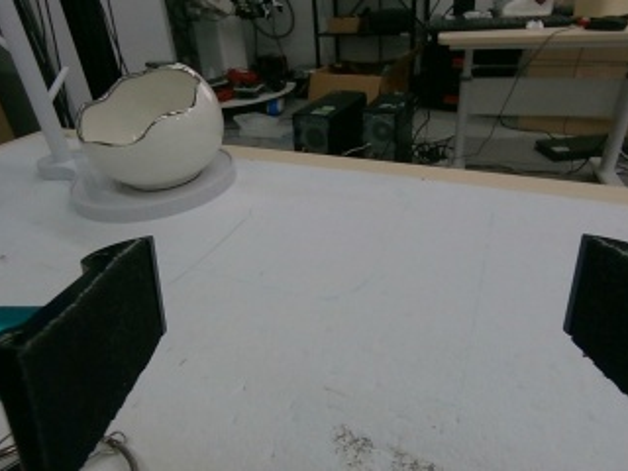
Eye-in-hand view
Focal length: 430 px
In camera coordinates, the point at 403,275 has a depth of 29.4 cm.
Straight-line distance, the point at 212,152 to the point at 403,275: 22.9 cm.
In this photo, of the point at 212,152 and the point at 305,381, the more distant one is the point at 212,152.
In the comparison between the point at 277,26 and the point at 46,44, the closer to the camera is the point at 46,44.
